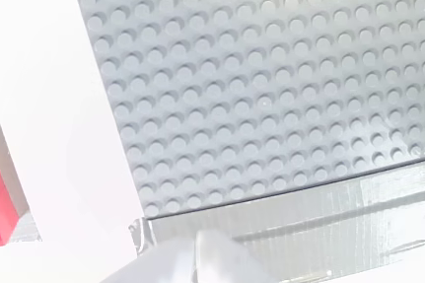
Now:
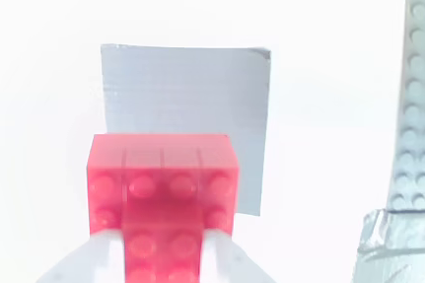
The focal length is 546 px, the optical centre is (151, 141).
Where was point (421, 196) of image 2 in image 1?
[173, 200]
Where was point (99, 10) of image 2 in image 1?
out of view
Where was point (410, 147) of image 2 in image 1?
[142, 162]
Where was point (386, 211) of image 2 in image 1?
[144, 219]
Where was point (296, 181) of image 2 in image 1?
[56, 209]
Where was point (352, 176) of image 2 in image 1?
[100, 197]
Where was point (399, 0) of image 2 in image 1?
[84, 43]
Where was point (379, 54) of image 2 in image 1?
[81, 94]
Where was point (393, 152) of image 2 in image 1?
[128, 169]
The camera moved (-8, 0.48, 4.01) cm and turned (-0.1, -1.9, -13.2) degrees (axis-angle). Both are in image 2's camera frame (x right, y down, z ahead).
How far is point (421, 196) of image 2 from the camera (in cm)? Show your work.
In image 1: (173, 200)
Lens distortion: too large to triangulate
Depth by eye ≈ 15.6 cm
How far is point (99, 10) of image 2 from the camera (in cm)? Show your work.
In image 1: out of view, so can't triangulate
Depth by eye ≈ 15.4 cm
